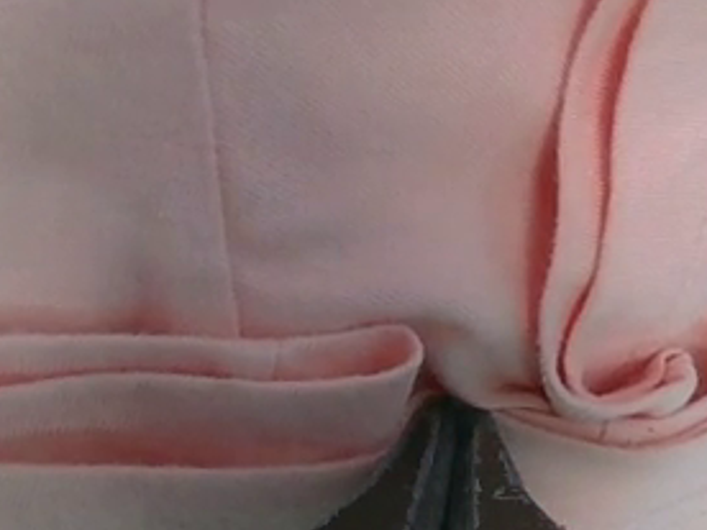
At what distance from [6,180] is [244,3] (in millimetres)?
30

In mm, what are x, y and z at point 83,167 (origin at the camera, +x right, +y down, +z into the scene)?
(-27, -10, 108)

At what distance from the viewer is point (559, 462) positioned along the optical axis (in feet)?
0.512

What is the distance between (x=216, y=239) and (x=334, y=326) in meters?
0.020

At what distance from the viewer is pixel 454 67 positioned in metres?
0.121

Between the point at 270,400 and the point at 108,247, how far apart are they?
0.027 meters

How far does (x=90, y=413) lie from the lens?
11.6 centimetres

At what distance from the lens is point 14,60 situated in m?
0.101

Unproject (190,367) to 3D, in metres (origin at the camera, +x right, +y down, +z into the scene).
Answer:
(-0.018, 0.012, 0.118)

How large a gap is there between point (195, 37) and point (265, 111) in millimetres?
11

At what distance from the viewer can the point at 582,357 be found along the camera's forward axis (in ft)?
0.467

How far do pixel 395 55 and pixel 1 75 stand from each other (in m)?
0.042

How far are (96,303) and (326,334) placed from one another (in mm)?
28

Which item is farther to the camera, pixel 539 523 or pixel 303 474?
pixel 303 474

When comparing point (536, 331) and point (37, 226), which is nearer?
point (37, 226)

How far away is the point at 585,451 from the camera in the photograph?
15.6cm

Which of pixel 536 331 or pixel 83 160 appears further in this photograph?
pixel 536 331

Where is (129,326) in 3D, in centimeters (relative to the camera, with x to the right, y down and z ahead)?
(-2.4, 0.7, 11.6)

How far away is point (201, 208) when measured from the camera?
11.4 cm

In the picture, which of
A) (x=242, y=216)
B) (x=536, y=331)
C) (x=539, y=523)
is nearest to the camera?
(x=539, y=523)

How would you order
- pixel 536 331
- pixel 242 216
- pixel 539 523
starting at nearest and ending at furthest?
pixel 539 523 < pixel 242 216 < pixel 536 331

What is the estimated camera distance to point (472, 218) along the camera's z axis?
5.08 inches

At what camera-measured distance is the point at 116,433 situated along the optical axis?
0.119 m
